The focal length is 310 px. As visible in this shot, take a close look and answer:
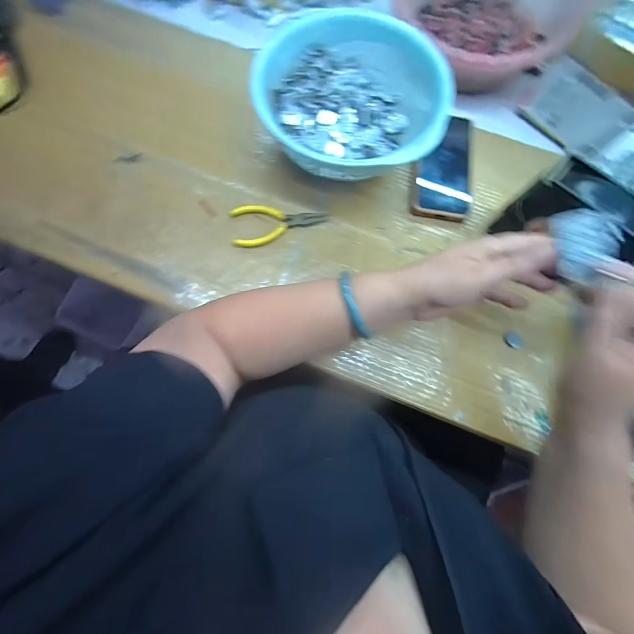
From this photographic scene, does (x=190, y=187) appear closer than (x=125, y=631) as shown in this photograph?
No

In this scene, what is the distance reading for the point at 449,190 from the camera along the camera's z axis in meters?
0.418

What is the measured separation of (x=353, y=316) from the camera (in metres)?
0.290

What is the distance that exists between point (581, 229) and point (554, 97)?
0.955 feet

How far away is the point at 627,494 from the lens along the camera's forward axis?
0.282 meters

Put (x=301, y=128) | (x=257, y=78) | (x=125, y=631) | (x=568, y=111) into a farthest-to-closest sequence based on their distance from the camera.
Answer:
(x=568, y=111) > (x=301, y=128) > (x=257, y=78) > (x=125, y=631)

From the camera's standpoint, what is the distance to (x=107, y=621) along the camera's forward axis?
12.6 cm

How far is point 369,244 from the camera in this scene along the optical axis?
0.408m

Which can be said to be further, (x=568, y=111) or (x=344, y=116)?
(x=568, y=111)

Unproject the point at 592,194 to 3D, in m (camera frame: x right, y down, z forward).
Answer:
(0.273, -0.125, 0.320)

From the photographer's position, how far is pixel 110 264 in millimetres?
369

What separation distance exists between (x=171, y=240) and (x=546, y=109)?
1.811 ft

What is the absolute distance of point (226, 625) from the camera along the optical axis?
0.164m

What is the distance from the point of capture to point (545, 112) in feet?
1.484

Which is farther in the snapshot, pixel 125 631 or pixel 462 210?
pixel 462 210

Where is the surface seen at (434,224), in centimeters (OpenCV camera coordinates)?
(15.4, -12.6, 41.7)

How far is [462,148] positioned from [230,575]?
52.4 cm

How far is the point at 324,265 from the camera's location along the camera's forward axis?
0.396 m

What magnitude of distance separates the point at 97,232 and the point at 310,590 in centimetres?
42.7

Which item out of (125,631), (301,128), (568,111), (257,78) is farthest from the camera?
(568,111)

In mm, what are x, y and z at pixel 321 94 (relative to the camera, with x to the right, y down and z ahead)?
(4, -282, 382)

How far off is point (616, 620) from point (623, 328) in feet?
0.782

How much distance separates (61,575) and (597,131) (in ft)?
2.174
